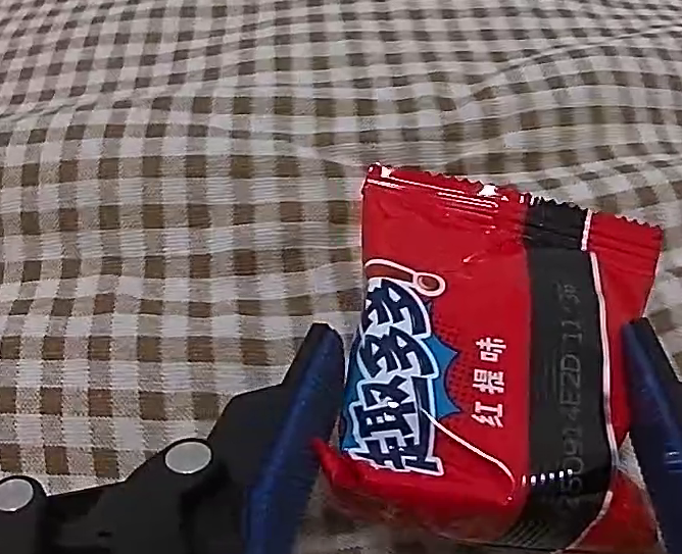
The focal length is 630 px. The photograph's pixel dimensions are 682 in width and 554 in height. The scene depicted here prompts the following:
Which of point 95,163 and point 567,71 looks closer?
point 95,163

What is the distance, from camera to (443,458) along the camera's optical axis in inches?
4.16

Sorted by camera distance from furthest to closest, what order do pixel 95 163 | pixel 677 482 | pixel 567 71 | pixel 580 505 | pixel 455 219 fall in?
pixel 567 71, pixel 95 163, pixel 455 219, pixel 580 505, pixel 677 482

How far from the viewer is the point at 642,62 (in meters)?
0.215

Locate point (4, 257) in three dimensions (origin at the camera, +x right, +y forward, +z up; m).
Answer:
(-0.101, 0.168, 0.002)

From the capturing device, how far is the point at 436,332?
11.8 cm

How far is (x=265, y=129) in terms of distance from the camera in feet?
0.644

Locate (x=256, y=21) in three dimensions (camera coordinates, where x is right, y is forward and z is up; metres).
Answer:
(-0.036, 0.232, 0.098)

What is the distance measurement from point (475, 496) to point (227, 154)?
5.05 inches

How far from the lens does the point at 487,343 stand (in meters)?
0.116

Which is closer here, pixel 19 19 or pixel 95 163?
pixel 95 163

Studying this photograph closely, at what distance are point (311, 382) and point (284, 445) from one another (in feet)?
0.054

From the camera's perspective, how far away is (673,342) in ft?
0.495

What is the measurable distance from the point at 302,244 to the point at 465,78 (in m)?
0.090

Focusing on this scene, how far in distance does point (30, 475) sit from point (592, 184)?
17.8cm

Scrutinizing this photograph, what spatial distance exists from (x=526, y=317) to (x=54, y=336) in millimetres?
117

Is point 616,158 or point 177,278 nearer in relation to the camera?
point 177,278

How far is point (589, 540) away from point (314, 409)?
0.185 ft

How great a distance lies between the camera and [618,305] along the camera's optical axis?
0.387 ft

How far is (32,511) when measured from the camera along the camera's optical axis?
0.077 meters

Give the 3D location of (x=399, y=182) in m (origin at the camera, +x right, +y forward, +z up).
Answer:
(0.013, 0.134, 0.020)

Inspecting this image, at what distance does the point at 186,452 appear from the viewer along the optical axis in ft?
0.292

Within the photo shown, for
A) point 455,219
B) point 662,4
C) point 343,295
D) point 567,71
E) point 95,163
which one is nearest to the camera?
point 455,219
